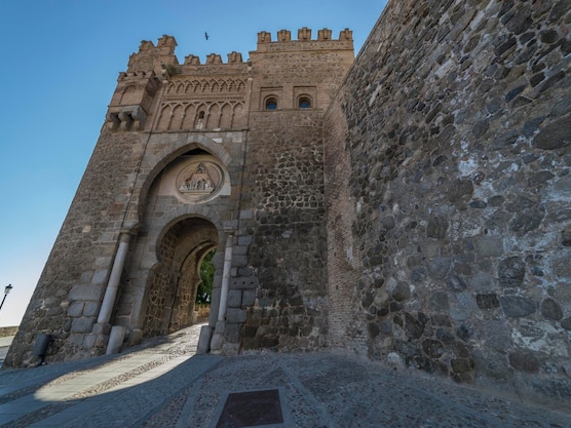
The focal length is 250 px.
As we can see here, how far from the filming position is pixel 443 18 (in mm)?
3704

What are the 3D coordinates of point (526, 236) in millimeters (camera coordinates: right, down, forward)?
(2259, 212, 2294)

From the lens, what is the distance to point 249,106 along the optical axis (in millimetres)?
9059

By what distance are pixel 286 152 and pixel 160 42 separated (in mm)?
8599

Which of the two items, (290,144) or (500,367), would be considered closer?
(500,367)

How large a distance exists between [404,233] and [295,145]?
17.0ft

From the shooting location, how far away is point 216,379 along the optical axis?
12.1 ft

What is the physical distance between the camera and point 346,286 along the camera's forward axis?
5370 mm

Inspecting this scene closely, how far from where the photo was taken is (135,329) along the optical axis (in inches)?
276

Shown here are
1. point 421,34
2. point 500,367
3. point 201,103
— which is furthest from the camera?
point 201,103

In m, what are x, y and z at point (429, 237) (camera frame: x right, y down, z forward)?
(1.94, 0.32, 3.30)

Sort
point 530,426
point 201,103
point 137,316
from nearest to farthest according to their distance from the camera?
point 530,426
point 137,316
point 201,103

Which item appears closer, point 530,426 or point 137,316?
point 530,426

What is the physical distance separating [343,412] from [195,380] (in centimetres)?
240

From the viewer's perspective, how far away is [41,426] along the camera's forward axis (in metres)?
2.35

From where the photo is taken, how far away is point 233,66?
10156mm

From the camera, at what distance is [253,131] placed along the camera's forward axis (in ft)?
28.1

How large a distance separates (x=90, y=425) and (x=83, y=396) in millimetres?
1361

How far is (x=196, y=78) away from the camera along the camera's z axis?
9950mm

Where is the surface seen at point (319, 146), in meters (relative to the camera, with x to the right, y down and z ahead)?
(1.11, -2.21, 7.98)

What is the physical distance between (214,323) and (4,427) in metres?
4.15

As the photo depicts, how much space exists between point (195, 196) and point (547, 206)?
8399mm

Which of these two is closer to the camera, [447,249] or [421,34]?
[447,249]
